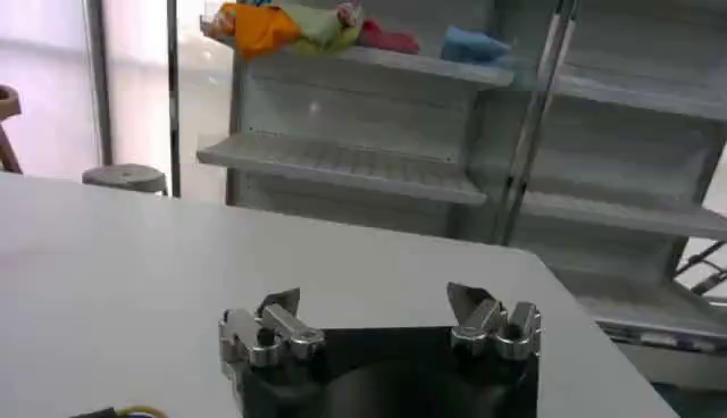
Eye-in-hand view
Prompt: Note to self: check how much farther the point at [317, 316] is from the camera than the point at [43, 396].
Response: 129 millimeters

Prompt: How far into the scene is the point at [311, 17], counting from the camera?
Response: 972 millimeters

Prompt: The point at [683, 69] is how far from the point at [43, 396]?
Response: 1887 millimeters

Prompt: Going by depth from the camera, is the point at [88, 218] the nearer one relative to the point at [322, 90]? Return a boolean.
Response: true

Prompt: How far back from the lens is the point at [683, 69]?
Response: 1364 millimeters

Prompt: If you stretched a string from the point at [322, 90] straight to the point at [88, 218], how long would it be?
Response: 1030 millimeters

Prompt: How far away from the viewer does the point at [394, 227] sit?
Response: 1550 millimeters

